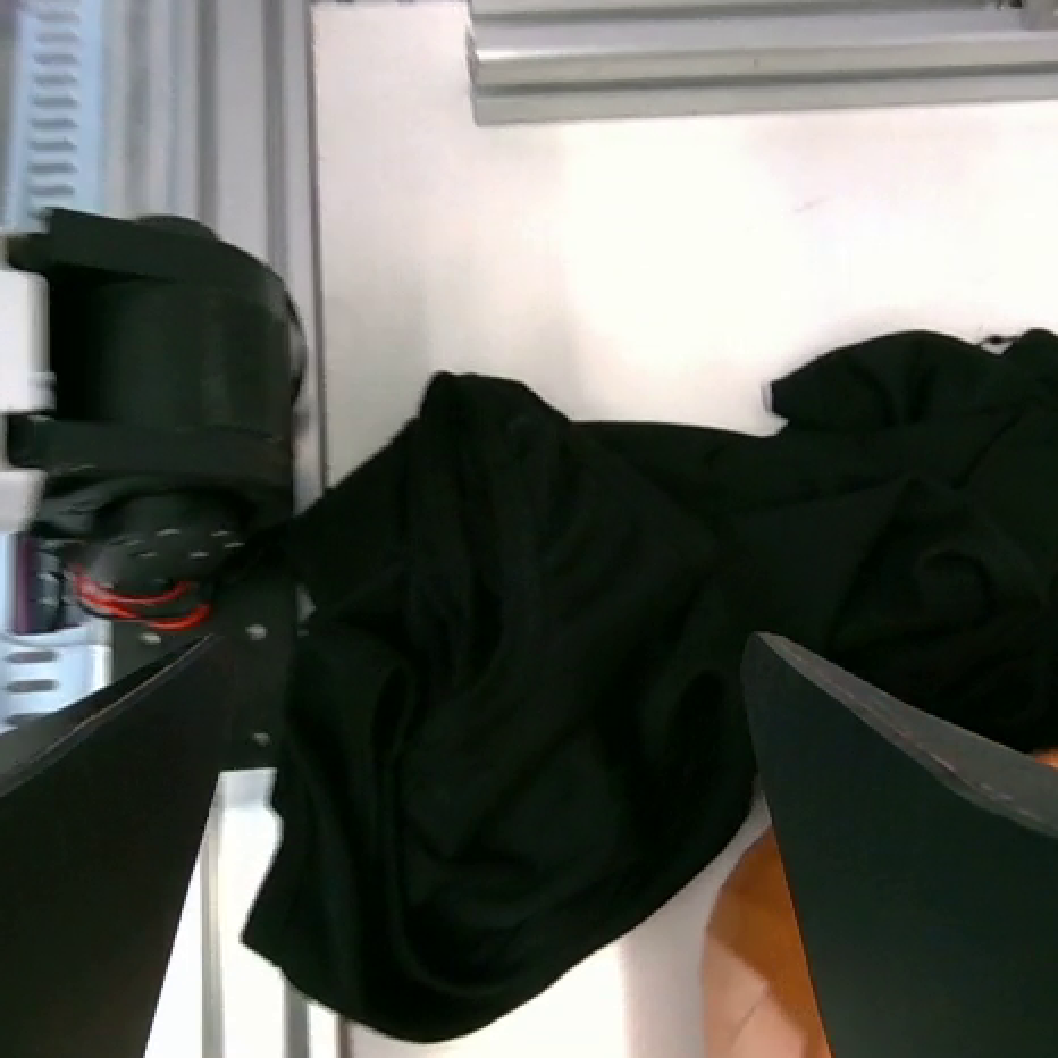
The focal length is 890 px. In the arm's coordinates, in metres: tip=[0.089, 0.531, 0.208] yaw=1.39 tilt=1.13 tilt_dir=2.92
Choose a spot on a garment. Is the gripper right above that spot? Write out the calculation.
Garment: at (518, 754)
Where the gripper would land: (461, 720)
Gap right in the image ~ 0.019 m
Gap up in the image ~ -0.011 m
Image right, in the arm's axes = (cos(yaw), sin(yaw)) = (cos(1.39), sin(1.39)) = (0.180, 0.984)
Image up, in the arm's axes = (-sin(yaw), cos(yaw)) = (-0.984, 0.180)
Move = gap right * image right + gap up * image up = 0.019 * (0.180, 0.984) + (-0.011) * (-0.984, 0.180) = (0.014, 0.017) m
New position = tip + move = (0.089, 0.531) + (0.014, 0.017) = (0.103, 0.548) m
Distance to move = sqrt(0.014**2 + 0.017**2) = 0.022 m
Lined up (within 0.02 m)? 0.022 >= 0.02, so no
